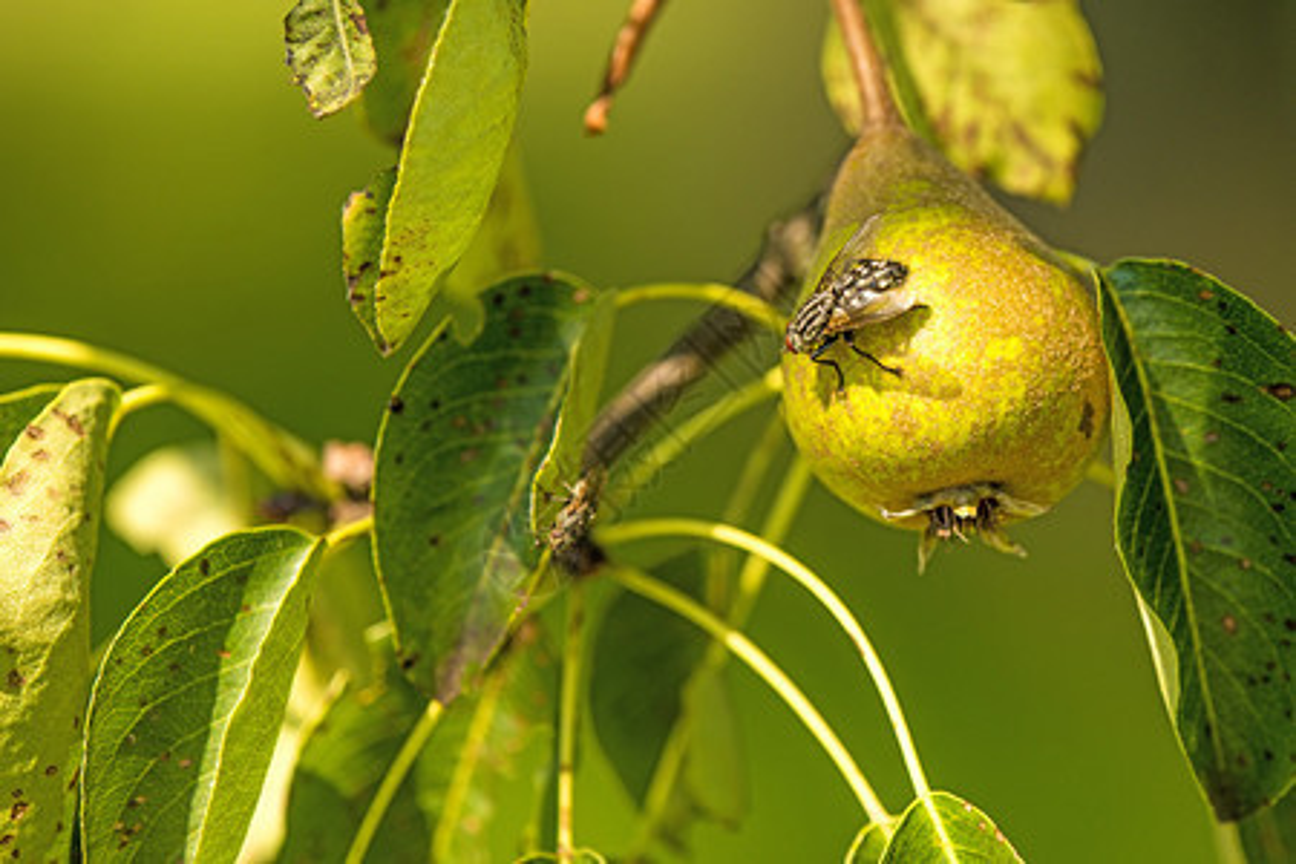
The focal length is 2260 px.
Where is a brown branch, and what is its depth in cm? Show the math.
Location: (675, 381)
Opposite edges: (548, 542), (819, 203)
Apparent size = sqrt((819 - 548)**2 + (542 - 203)**2) = 434 px
Real size ~ 5.3 cm
Distance from the camera = focal length * real size / apparent size = 2260 * 5.3 / 434 = 27.6 cm
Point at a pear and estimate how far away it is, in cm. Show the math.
Location: (940, 352)
Opposite edges: (876, 128), (1003, 548)
Apparent size = sqrt((1003 - 876)**2 + (548 - 128)**2) = 439 px
Real size ~ 4.3 cm
Distance from the camera = focal length * real size / apparent size = 2260 * 4.3 / 439 = 22.1 cm
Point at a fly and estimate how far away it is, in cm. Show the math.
Location: (848, 303)
Opposite edges: (807, 352), (885, 260)
Apparent size = sqrt((885 - 807)**2 + (352 - 260)**2) = 121 px
Real size ~ 1.2 cm
Distance from the camera = focal length * real size / apparent size = 2260 * 1.2 / 121 = 22.4 cm
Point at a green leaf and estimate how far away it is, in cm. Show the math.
Location: (470, 479)
Opposite edges: (419, 686), (522, 277)
Apparent size = sqrt((522 - 419)**2 + (686 - 277)**2) = 422 px
Real size ~ 4.6 cm
Distance from the camera = focal length * real size / apparent size = 2260 * 4.6 / 422 = 24.6 cm
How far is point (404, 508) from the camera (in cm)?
24.1
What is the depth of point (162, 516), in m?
0.332
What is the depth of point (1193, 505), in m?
0.233
